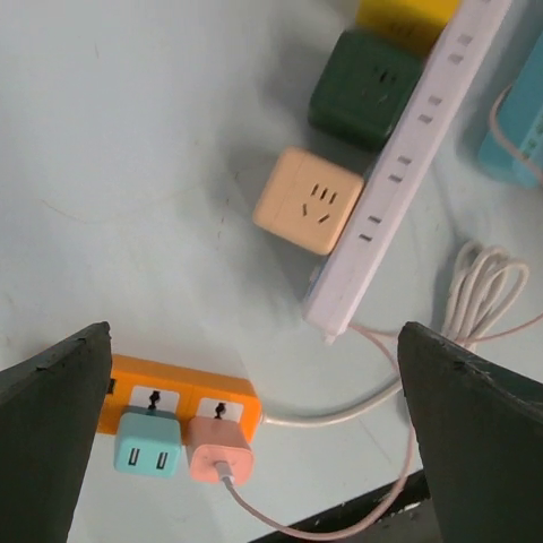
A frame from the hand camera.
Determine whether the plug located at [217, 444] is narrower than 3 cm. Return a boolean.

false

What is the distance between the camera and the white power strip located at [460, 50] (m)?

approx. 0.305 m

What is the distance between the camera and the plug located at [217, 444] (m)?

approx. 0.325 m

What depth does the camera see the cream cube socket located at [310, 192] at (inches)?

approx. 12.5 in

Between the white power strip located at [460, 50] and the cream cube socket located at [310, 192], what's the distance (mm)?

approx. 130 mm

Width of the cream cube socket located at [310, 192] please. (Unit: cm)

approx. 5.7 cm

